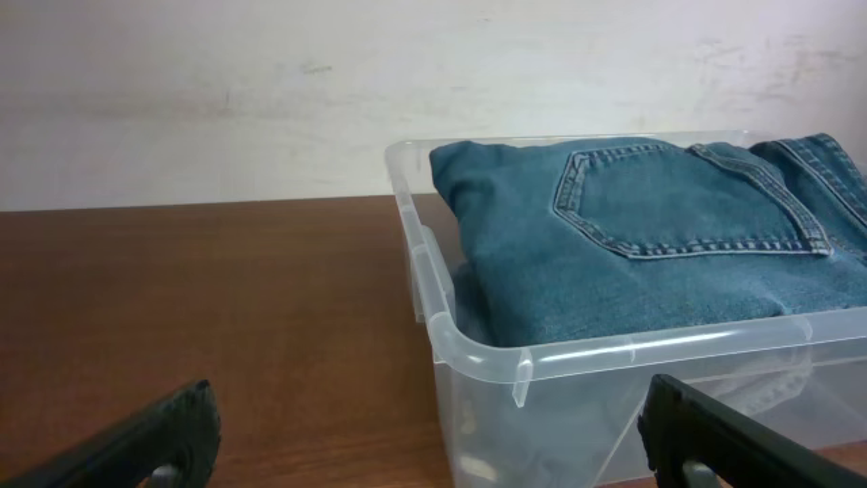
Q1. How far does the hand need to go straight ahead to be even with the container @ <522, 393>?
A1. ~2.4 inches

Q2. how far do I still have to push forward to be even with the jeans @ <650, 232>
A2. ~7.6 inches

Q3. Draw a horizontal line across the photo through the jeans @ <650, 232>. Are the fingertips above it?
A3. No

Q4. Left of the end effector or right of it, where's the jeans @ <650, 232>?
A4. Right

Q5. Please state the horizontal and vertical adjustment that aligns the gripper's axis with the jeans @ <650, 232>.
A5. Right by 5.6 inches / down by 1.9 inches

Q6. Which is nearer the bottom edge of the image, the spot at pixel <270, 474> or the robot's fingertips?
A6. The spot at pixel <270, 474>

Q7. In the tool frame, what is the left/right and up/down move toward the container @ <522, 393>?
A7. Right by 1.4 inches / down by 2.3 inches

